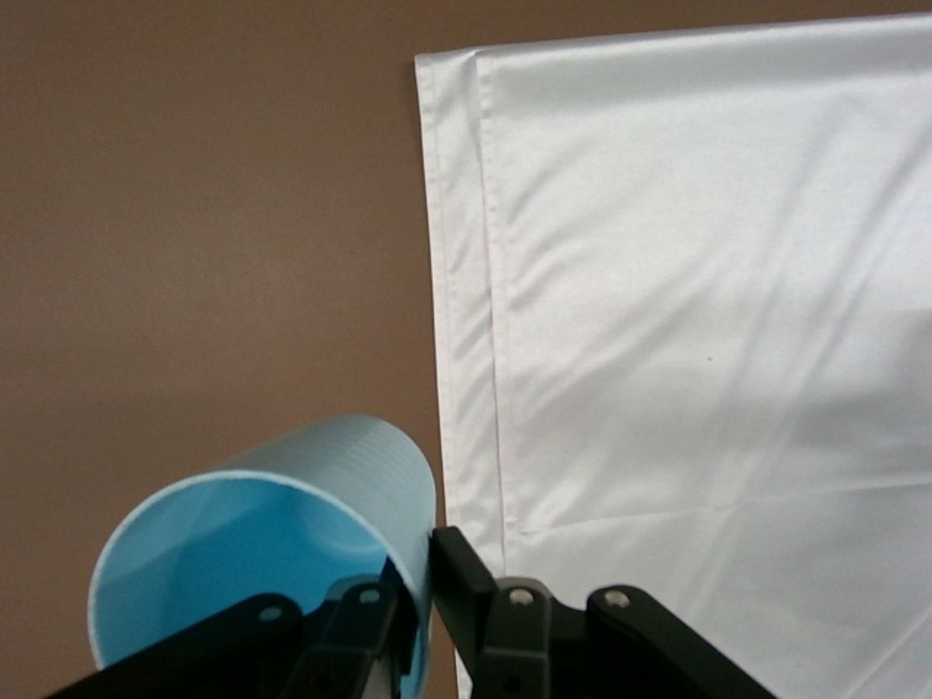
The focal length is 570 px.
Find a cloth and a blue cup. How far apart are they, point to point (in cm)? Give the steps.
Cloth: pixel (680, 222), depth ≈ 40.5 cm
Blue cup: pixel (309, 510), depth ≈ 21.2 cm
Offset in the image plane ≈ 26.2 cm
Depth offset = 40.5 - 21.2 = 19.3 cm
Distance = √(offset in the image plane² + depth offset²) = √(26.2² + 19.3²) = 32.5 cm
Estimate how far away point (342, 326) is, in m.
0.414
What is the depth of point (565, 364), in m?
0.416
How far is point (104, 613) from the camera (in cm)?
13.9
